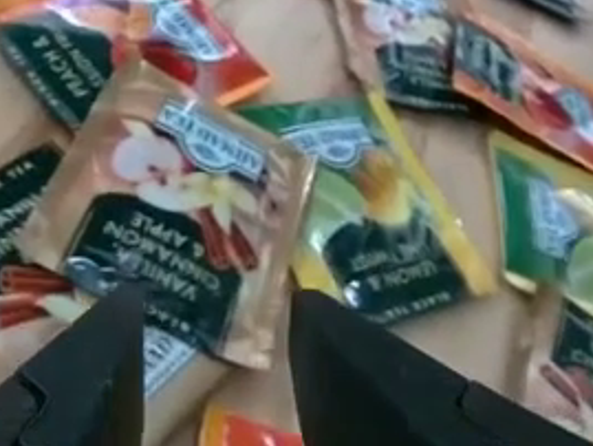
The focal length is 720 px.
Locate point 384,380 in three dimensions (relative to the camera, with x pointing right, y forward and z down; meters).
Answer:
(0.009, 0.079, 0.017)

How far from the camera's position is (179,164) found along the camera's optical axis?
0.190m

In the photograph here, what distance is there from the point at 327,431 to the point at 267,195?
0.118 metres

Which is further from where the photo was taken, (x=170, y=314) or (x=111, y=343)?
(x=170, y=314)

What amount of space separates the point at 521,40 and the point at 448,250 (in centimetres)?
14.3

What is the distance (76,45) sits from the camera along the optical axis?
7.93 inches

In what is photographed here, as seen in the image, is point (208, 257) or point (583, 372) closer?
point (208, 257)

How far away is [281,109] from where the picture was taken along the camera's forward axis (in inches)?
8.97

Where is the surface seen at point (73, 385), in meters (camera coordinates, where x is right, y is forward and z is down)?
(-0.022, 0.069, 0.016)

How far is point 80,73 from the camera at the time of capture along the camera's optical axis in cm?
19.6

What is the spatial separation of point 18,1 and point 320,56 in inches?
4.22

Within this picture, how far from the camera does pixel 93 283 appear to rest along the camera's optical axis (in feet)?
0.526

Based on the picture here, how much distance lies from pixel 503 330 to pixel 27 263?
139 millimetres

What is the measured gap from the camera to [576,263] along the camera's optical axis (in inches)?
9.95

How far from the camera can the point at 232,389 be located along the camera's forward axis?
0.558ft

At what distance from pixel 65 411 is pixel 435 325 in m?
0.159

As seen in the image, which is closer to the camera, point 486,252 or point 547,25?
point 486,252

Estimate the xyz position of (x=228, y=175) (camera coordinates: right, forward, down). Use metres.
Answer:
(-0.020, 0.197, -0.013)

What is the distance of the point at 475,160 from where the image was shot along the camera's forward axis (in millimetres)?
262

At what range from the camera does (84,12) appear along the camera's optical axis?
211 mm

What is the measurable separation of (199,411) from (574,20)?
0.288 m

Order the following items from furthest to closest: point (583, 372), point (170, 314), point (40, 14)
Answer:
point (583, 372), point (40, 14), point (170, 314)

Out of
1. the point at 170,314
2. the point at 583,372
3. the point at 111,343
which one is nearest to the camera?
the point at 111,343
